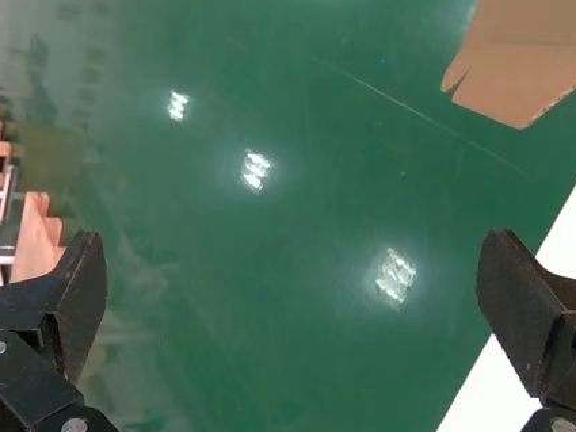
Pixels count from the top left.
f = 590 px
The estimated depth of pixel (35, 309) from the camera is 0.116 m.
In this photo, of pixel (519, 111) and pixel (540, 364), the more distant one is pixel (519, 111).
The distance between the lens and pixel (512, 421) is 0.340 m.
Looking through the camera, pixel (450, 417) is about 0.372 m away.
By my estimate, pixel (523, 52) is 0.322 m from the camera.
